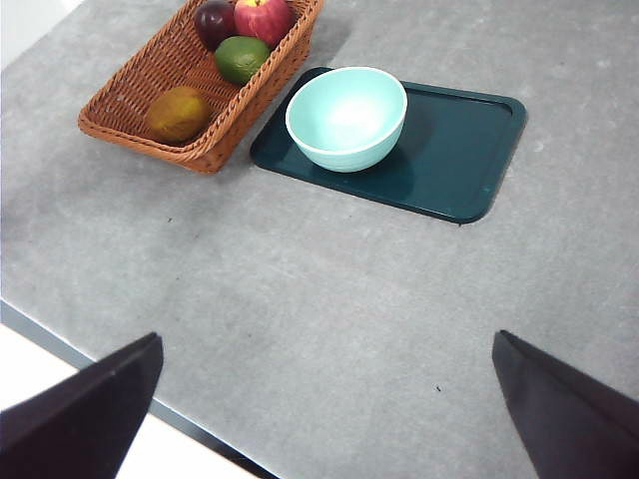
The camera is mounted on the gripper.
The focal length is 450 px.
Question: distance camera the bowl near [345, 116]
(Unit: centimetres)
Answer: about 49.3 cm

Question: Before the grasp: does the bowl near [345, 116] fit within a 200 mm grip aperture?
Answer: yes

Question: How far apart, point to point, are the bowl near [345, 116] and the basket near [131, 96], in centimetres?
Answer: about 27.1 cm

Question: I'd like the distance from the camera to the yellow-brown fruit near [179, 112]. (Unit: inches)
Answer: about 19.7 in

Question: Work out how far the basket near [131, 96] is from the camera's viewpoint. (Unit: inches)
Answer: about 21.9 in

